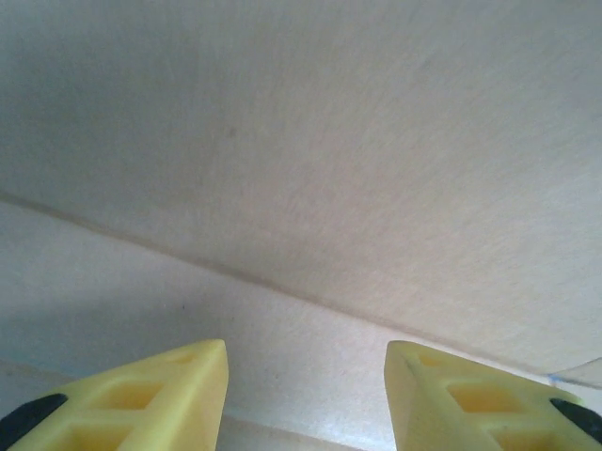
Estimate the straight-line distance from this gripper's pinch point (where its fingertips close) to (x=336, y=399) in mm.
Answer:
63

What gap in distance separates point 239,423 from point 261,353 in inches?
0.98

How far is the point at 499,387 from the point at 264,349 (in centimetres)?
9.3

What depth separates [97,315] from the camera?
0.423 feet

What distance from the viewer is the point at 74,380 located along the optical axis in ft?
0.387

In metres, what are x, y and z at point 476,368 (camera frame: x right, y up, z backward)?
(0.035, -0.029, -0.073)

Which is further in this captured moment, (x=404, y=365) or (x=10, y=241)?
(x=10, y=241)

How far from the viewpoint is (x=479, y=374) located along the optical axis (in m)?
0.071

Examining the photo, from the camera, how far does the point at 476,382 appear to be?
0.069 meters

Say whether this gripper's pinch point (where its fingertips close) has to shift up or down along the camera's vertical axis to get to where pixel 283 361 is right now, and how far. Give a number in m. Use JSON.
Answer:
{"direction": "down", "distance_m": 0.019}

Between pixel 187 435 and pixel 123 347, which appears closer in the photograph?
pixel 187 435

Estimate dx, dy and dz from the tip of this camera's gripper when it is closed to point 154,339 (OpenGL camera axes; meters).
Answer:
(-0.054, -0.007, -0.039)

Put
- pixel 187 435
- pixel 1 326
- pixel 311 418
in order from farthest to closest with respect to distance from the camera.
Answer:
pixel 311 418 > pixel 1 326 > pixel 187 435

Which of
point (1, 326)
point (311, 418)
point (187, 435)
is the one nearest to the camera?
point (187, 435)

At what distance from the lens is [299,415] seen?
0.137 metres

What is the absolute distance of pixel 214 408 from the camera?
8.4cm

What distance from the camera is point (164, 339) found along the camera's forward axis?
0.133 metres

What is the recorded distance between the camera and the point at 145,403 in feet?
0.234

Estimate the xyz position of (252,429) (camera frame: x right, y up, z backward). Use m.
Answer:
(-0.017, -0.073, -0.129)

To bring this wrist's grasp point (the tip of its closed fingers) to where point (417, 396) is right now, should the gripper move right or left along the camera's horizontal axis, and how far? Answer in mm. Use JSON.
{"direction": "right", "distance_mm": 21}

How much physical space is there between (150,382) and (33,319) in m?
0.079

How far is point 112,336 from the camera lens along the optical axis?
0.127 m

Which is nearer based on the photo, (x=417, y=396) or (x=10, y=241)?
(x=417, y=396)

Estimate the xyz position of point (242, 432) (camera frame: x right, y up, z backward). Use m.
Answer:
(-0.021, -0.073, -0.127)

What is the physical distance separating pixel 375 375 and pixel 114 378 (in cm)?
11.1

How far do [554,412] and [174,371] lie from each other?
68 millimetres
